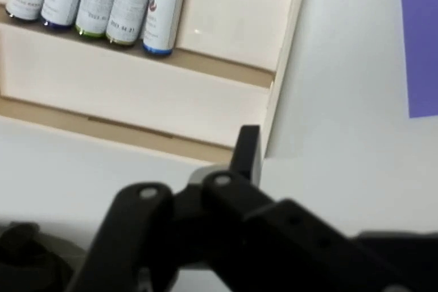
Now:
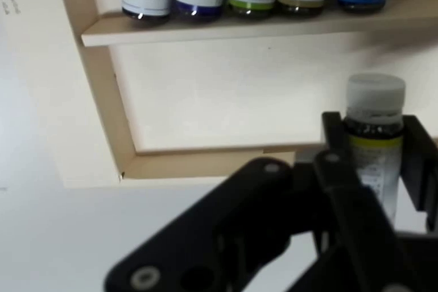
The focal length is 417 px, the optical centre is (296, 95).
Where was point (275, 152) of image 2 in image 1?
[95, 121]
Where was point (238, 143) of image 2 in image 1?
[70, 108]
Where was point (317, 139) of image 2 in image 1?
[125, 120]
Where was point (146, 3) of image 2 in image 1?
[19, 11]
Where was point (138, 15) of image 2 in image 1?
[12, 16]
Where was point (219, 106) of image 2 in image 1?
[63, 82]
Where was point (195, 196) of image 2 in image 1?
[36, 135]
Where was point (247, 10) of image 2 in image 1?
[83, 34]
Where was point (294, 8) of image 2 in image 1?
[112, 41]
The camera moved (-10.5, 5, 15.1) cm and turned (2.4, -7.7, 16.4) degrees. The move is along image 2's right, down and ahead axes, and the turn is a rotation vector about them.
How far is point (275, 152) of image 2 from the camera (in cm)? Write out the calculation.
Same point in image 1: (95, 121)
Lens distortion: small
Corrected for the turn = (95, 121) rotated by (-2.4, 7.7, -16.4) degrees = (175, 182)
Parallax in x = 175 - 275 = -100 px
Pixels from centre = 175 - 296 = -121 px
Depth = (focal length * move right - pixels from centre * move ahead) / parallax = (417 * (-10.5) - (-121) * 15.1) / (-100) = (-4378.5 - (-1827.1)) / (-100) = -2551.4 / (-100) = 25.5 cm
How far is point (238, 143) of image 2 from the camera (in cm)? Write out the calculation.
Same point in image 1: (70, 108)
Lens distortion: small
Corrected for the turn = (70, 108) rotated by (-2.4, 7.7, -16.4) degrees = (151, 176)
Parallax in x = 151 - 238 = -87 px
Pixels from centre = 151 - 296 = -145 px
Depth = (focal length * move right - pixels from centre * move ahead) / parallax = (417 * (-10.5) - (-145) * 15.1) / (-87) = (-4378.5 - (-2189.5)) / (-87) = -2189 / (-87) = 25.2 cm
